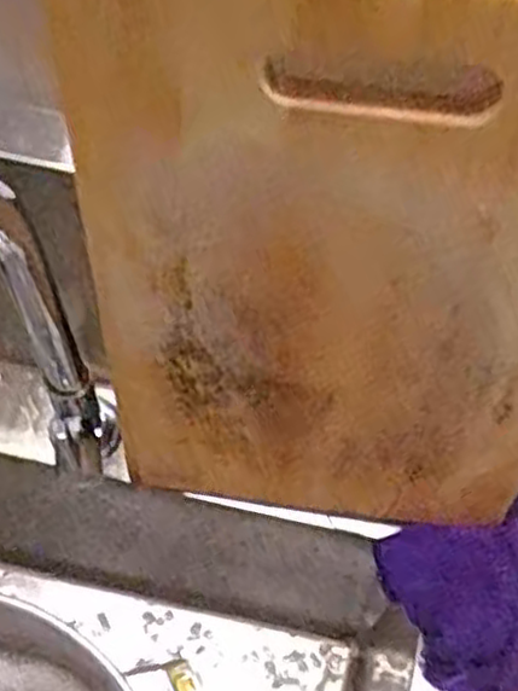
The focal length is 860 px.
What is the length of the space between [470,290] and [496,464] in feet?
0.456

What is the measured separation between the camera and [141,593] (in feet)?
2.628

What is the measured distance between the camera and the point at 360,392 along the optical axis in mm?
475

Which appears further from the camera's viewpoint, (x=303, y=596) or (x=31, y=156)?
(x=303, y=596)

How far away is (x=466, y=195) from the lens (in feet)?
1.219

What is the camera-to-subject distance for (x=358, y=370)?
462 mm

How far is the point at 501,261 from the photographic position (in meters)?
0.393

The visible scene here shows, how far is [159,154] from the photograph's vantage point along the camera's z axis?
14.41 inches

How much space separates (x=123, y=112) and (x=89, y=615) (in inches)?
22.66

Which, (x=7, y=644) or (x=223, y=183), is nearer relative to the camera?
(x=223, y=183)

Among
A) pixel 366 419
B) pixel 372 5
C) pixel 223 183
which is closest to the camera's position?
pixel 372 5

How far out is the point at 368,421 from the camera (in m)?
0.494

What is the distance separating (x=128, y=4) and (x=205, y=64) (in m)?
0.033

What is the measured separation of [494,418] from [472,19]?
22.2 cm

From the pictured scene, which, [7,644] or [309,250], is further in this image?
[7,644]

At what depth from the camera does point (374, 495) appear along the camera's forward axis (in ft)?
1.806

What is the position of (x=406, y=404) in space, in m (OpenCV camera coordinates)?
(0.081, 0.033, 0.477)

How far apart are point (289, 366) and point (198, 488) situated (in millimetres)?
145

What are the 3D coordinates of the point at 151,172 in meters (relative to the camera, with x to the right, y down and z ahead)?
(-0.044, -0.069, 0.374)

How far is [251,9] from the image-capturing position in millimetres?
324

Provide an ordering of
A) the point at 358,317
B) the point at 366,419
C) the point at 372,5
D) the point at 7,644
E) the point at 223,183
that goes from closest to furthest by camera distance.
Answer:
the point at 372,5, the point at 223,183, the point at 358,317, the point at 366,419, the point at 7,644

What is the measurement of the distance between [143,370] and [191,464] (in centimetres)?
9.1

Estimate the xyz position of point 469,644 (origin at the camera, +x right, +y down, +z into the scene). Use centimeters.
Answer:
(13.2, 18.6, 51.9)
